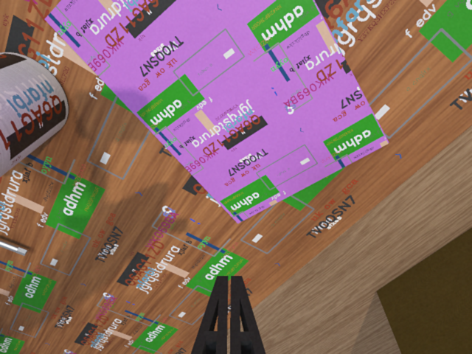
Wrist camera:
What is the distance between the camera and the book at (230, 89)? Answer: roughly 9.9 inches
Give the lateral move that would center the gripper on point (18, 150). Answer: left: 5.9 inches
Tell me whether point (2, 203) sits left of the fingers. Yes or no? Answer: yes
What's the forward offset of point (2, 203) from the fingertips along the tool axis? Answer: roughly 7.9 inches
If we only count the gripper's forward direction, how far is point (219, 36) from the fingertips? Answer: roughly 6.8 inches
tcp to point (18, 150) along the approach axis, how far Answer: roughly 4.6 inches
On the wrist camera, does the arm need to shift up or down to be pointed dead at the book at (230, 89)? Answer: up
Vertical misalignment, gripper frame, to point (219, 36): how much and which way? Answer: up: 2.4 inches
